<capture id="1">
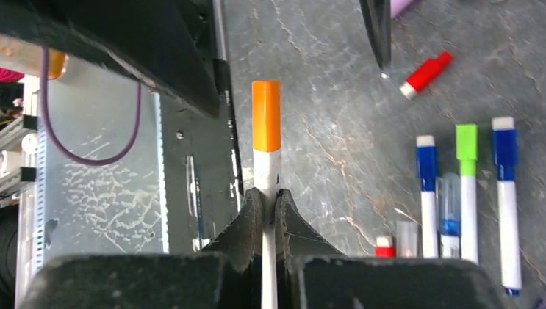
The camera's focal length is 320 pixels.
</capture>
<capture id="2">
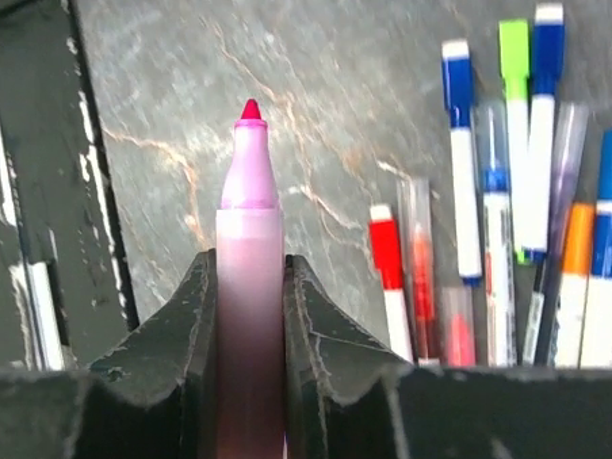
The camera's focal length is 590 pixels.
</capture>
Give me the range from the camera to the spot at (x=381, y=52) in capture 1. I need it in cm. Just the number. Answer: 11.3
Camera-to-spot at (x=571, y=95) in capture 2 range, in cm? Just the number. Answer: 26.8
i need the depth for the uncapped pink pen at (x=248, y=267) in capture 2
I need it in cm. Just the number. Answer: 12.9
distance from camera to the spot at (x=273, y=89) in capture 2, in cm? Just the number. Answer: 30.1
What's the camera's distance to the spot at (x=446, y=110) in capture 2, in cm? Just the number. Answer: 27.5
